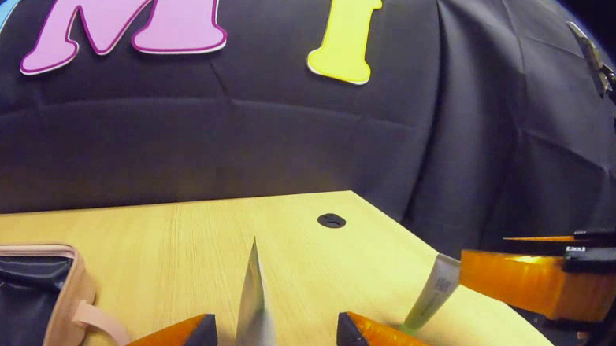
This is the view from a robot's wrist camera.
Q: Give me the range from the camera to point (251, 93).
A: 16.4 inches
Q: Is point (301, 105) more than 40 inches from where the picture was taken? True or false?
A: false
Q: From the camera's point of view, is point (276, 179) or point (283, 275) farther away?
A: point (276, 179)
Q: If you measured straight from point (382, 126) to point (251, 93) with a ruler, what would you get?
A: 12.6 inches
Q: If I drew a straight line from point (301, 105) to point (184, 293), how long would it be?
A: 16.0 inches
